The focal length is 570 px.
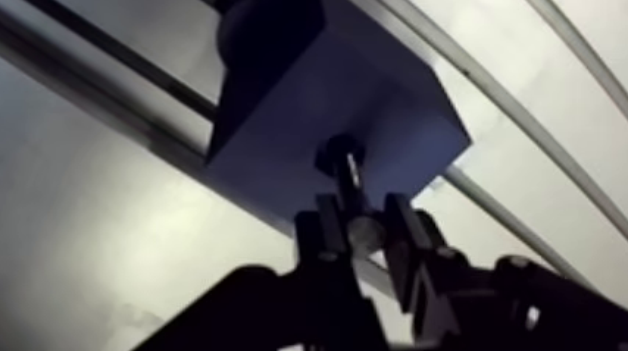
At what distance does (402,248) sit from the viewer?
0.504 feet

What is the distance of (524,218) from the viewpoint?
1.064 feet

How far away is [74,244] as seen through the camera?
12.25 inches

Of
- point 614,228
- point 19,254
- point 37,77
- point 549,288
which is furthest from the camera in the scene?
point 614,228

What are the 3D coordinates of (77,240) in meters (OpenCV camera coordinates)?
(-0.138, 0.039, 0.309)

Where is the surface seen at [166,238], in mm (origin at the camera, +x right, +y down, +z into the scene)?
(-82, 36, 310)

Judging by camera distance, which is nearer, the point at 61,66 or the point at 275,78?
the point at 275,78

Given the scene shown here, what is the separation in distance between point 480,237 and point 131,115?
0.212 m

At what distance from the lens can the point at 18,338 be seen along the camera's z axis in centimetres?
36.0

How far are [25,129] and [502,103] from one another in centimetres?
25.1

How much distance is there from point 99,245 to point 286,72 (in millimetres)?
184

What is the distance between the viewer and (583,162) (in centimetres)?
30.4

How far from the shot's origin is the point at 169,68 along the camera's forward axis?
0.262 meters

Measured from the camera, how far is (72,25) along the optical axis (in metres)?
0.249

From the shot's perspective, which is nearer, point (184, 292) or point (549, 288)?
point (549, 288)

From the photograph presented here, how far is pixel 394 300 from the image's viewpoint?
345 millimetres

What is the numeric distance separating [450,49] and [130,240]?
0.667 feet

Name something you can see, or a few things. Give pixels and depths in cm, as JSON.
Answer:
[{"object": "metal bolt", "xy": [347, 174], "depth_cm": 19.6}]
